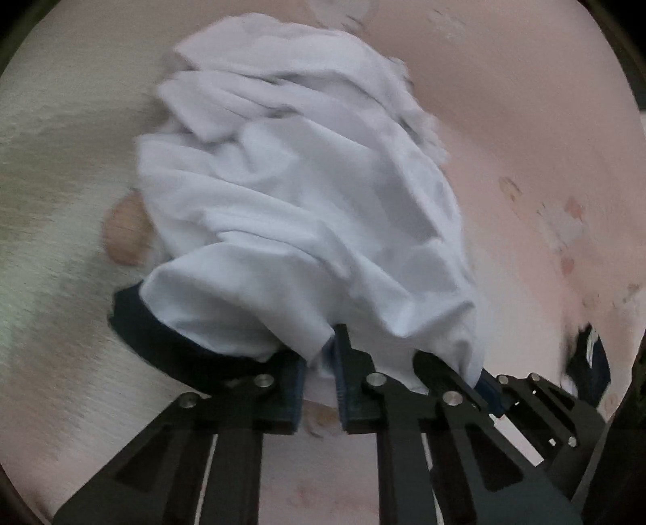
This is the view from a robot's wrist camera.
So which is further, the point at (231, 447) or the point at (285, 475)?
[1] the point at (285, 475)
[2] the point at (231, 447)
[1] the point at (285, 475)
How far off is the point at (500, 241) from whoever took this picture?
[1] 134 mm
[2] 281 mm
[2] 281 mm
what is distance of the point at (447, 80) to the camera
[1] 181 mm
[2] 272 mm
[2] 272 mm
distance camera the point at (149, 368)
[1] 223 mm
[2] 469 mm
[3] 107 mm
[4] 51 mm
[3] 107 mm
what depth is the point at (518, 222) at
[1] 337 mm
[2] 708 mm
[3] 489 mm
[1] 337 mm
